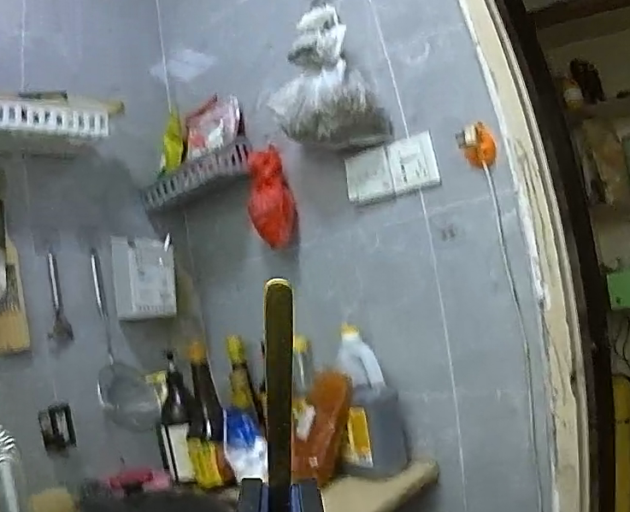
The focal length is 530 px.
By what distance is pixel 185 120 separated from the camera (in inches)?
45.53

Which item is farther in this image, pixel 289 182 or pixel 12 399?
pixel 289 182

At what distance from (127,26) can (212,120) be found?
16.96 inches

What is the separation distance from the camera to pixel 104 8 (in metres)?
1.155

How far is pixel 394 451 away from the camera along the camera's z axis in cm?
81.6

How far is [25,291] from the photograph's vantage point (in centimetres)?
86.5

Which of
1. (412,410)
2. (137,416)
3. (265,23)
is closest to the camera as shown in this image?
(412,410)

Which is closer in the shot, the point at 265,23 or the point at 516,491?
the point at 516,491

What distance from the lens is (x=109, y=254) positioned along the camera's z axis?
1.030 meters

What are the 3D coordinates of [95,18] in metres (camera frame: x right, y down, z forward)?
(-0.516, -0.613, 1.129)

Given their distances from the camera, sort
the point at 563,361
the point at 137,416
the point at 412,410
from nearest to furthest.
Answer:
1. the point at 563,361
2. the point at 412,410
3. the point at 137,416

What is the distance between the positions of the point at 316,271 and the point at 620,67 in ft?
5.478

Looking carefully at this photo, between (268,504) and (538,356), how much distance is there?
0.741m

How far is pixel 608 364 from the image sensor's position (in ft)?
4.681

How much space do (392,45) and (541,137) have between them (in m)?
0.301

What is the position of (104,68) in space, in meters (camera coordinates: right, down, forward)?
(-0.478, -0.462, 1.122)

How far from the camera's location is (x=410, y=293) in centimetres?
87.3

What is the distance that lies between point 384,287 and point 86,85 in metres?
0.790

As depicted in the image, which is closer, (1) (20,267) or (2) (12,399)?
(2) (12,399)

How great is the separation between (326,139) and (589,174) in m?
1.392

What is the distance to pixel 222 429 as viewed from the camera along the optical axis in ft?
2.826

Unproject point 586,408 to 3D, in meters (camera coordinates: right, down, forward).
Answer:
(0.441, 0.222, 0.738)

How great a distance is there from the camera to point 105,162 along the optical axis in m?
1.072
